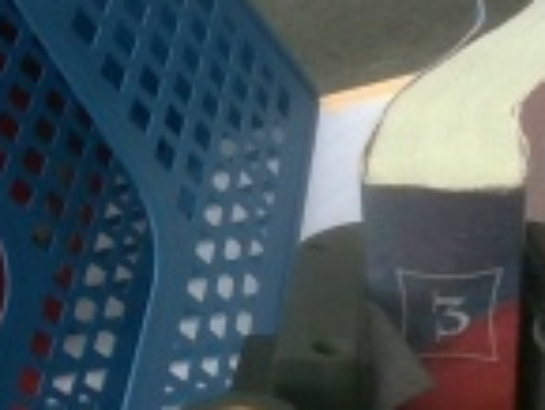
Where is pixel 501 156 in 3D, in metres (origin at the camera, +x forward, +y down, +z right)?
(0.086, -0.005, 0.025)

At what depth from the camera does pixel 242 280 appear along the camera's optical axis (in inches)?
14.49

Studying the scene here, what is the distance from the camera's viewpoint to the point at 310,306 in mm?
87

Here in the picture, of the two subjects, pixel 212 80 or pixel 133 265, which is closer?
pixel 212 80

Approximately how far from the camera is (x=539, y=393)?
85 mm

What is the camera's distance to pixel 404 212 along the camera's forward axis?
8.5cm

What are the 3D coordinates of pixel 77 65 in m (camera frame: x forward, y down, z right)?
(0.304, -0.049, -0.068)

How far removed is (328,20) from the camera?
1.61m

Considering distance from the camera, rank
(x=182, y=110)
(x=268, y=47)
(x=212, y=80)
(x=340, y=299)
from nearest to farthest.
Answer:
(x=340, y=299), (x=182, y=110), (x=212, y=80), (x=268, y=47)

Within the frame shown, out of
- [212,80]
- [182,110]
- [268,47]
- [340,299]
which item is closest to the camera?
[340,299]

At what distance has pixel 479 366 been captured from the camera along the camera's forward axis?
0.09 metres

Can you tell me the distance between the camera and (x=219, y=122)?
1.231ft

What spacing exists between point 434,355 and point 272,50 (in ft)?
1.17

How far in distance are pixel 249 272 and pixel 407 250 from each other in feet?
0.96

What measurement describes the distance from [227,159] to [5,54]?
11.1cm

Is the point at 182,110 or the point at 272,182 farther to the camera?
the point at 272,182

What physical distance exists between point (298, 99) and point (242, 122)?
6.3cm

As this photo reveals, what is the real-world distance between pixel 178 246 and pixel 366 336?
254 mm

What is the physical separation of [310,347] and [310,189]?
0.35m

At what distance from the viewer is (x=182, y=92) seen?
1.191 feet

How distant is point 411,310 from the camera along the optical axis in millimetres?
86

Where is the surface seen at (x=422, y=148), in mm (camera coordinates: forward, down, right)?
(89, -6, 17)
